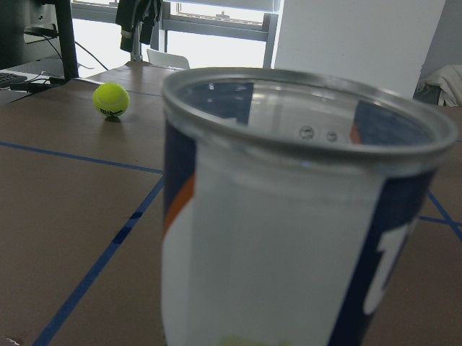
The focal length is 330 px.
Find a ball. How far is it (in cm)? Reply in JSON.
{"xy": [111, 99], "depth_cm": 64.7}
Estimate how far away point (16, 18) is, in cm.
82.4
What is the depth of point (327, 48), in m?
2.17
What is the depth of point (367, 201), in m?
0.10
